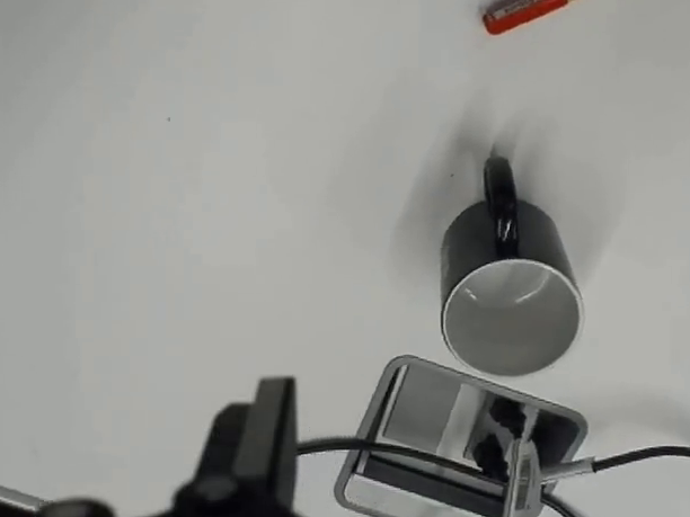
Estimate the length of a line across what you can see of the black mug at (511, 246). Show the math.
Real size ~ 12.5 cm
Endpoints: (511, 170), (511, 375)
Apparent size = 375 - 170 = 205 px
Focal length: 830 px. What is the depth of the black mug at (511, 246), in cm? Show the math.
Depth = focal length * real size / apparent size = 830 * 12.5 / 205 = 50.6 cm
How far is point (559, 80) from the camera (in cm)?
50.8
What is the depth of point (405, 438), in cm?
64.2
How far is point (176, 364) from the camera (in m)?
0.632
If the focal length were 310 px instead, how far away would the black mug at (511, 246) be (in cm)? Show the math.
Depth = focal length * real size / apparent size = 310 * 12.5 / 205 = 18.9 cm
